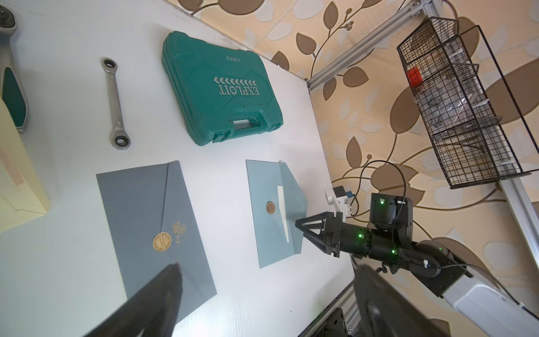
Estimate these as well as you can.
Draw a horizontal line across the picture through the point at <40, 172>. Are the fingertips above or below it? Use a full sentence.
In the picture, the fingertips are below the point at <40, 172>.
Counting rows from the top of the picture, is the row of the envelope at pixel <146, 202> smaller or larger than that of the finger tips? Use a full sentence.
The row number is smaller for the envelope at pixel <146, 202>.
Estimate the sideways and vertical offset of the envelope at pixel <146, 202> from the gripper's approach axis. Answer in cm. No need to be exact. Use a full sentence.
It's 18 cm left and 8 cm down in the gripper's frame.
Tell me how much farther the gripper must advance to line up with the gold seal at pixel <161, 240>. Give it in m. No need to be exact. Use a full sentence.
The remaining forward travel before the fingers are even with the gold seal at pixel <161, 240> is 0.14 m.
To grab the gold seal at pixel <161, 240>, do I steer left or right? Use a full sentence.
From the hand's current position, the gold seal at pixel <161, 240> is to the left.
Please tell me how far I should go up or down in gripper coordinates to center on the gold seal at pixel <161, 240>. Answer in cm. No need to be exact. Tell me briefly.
Move 13 cm down.
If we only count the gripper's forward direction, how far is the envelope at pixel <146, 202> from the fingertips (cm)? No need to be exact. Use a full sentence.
The forward distance from the fingertips along the approach axis to the envelope at pixel <146, 202> is 17 cm.
